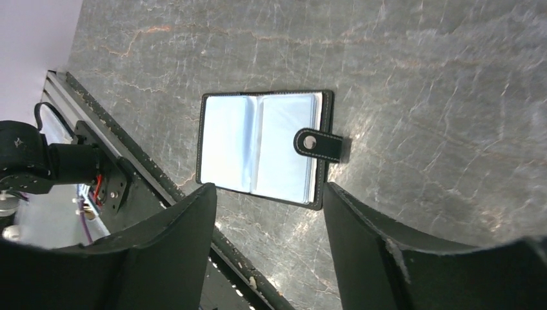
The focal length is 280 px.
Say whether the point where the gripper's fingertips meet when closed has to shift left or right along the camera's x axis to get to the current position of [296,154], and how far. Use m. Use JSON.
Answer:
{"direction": "right", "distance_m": 0.023}

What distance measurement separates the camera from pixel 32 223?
0.628 m

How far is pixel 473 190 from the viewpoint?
0.182 m

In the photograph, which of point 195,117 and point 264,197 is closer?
point 264,197

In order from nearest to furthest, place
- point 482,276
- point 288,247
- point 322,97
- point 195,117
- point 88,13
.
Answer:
point 482,276, point 322,97, point 288,247, point 195,117, point 88,13

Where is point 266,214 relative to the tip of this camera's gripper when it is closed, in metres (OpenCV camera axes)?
(-0.005, 0.040, 0.124)

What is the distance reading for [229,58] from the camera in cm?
30.6

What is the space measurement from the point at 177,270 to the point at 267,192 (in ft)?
0.586

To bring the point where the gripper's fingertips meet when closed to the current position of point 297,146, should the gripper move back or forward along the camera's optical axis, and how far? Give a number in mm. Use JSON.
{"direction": "forward", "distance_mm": 60}

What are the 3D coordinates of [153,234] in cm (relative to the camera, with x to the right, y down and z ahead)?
(-3.4, 2.2, 7.9)

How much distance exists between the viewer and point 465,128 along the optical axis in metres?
0.185

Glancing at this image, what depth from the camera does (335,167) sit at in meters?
0.235

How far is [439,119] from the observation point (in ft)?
0.634

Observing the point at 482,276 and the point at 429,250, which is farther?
the point at 429,250

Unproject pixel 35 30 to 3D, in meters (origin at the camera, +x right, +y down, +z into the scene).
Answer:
(-0.471, -0.251, 0.551)

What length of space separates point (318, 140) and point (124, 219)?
336mm

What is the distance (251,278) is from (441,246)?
0.254 m

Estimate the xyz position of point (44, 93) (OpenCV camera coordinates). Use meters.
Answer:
(-0.510, -0.140, 0.617)

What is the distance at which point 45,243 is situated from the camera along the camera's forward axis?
58.2cm

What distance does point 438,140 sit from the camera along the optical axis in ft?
0.634

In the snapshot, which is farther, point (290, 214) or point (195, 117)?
point (195, 117)

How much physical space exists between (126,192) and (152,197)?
0.058 m

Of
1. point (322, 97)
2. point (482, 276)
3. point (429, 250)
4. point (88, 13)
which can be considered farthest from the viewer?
point (88, 13)

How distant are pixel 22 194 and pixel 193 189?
1.974 ft

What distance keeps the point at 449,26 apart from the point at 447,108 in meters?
0.057

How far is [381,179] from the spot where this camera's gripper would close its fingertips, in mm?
107

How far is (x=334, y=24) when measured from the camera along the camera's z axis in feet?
0.782
